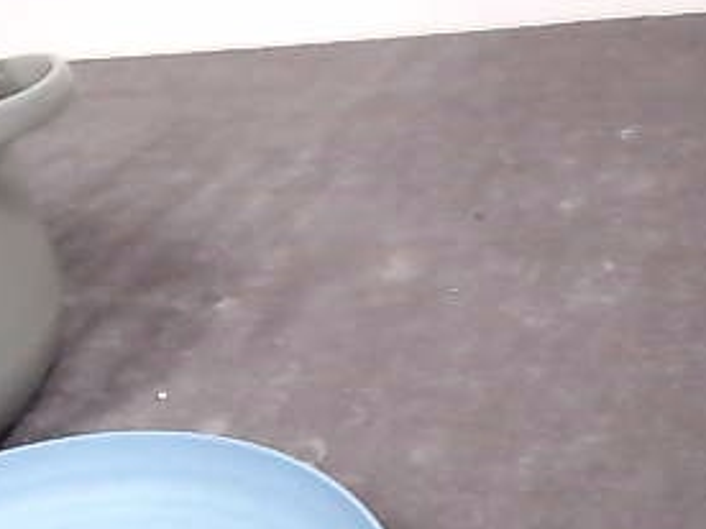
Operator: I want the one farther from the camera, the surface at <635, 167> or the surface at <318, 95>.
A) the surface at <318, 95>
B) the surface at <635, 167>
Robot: A) the surface at <318, 95>
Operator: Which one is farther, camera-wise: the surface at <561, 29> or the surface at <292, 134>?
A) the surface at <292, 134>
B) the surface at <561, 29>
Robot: B) the surface at <561, 29>
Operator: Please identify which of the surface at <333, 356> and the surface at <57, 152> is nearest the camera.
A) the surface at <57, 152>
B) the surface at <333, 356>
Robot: B) the surface at <333, 356>
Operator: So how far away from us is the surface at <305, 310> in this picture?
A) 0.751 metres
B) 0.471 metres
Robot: B) 0.471 metres
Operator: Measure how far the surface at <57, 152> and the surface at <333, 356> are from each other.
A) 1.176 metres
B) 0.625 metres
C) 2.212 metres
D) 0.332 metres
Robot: D) 0.332 metres
